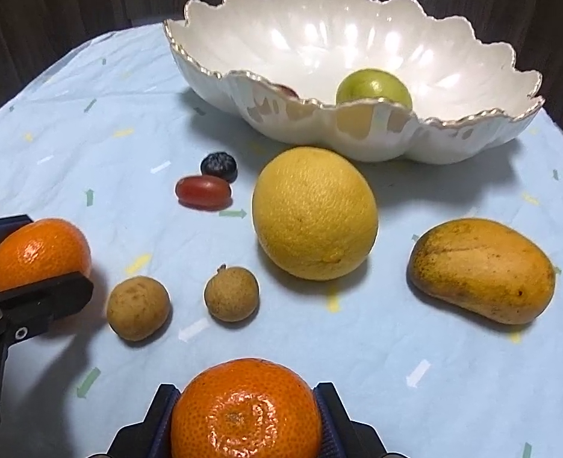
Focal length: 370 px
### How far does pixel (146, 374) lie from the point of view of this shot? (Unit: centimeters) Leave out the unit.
13.3

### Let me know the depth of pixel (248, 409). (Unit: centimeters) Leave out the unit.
8.5

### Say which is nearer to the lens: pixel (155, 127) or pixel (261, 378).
pixel (261, 378)

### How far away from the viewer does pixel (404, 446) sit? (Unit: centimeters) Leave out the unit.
11.8

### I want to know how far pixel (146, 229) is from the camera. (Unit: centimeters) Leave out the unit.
18.8

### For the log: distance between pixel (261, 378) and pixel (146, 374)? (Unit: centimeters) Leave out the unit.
6.6

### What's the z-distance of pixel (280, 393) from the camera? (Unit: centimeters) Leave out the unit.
9.0

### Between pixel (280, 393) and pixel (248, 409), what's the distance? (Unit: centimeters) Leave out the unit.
1.0

